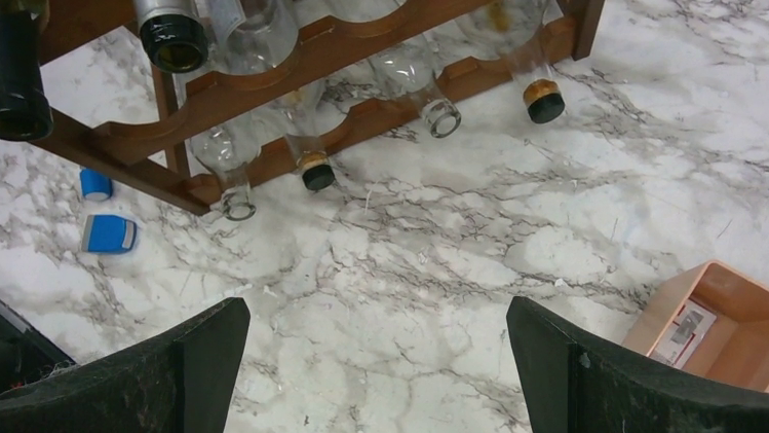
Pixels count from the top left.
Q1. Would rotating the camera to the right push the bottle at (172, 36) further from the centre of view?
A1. yes

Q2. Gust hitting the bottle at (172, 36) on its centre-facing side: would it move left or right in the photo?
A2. left

